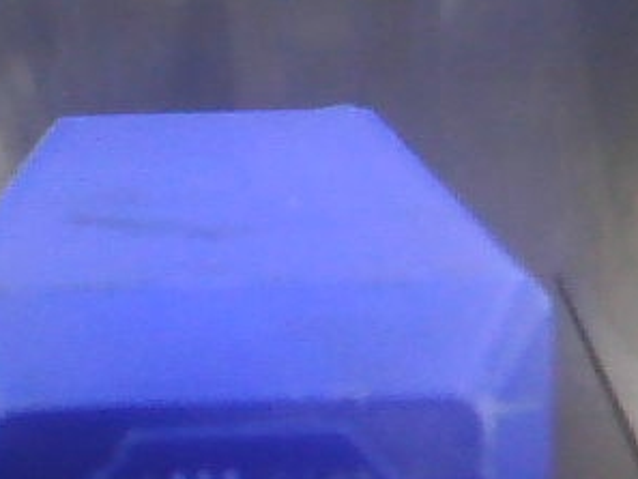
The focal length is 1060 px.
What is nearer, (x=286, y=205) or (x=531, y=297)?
(x=531, y=297)

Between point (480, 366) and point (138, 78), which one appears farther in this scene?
point (138, 78)

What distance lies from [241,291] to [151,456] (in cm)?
1.5

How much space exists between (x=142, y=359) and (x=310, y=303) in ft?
0.044

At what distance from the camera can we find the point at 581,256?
36.0cm

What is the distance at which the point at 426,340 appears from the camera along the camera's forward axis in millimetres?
76

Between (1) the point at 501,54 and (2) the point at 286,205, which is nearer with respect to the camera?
(2) the point at 286,205

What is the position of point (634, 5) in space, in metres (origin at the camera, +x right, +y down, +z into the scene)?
(0.135, -0.101, 0.466)

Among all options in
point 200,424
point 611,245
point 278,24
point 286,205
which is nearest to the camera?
point 200,424

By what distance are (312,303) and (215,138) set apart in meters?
0.051

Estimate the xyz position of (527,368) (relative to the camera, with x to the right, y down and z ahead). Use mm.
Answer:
(14, 8, 75)

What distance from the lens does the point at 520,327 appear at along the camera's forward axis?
0.078 m

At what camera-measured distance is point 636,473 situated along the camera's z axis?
0.087 meters

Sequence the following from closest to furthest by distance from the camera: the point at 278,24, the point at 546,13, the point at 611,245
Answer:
the point at 611,245 → the point at 278,24 → the point at 546,13

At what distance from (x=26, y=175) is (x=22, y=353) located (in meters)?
0.045

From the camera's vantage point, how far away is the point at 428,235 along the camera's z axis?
91 mm

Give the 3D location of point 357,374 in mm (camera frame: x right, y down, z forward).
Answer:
(2, 9, 74)

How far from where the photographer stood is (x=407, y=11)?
0.435 metres

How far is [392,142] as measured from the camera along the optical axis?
5.00 inches

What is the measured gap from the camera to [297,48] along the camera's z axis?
0.393 metres

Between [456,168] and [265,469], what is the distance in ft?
0.997

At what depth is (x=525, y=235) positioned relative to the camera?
0.362 meters

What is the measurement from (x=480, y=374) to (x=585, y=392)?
1.06 inches
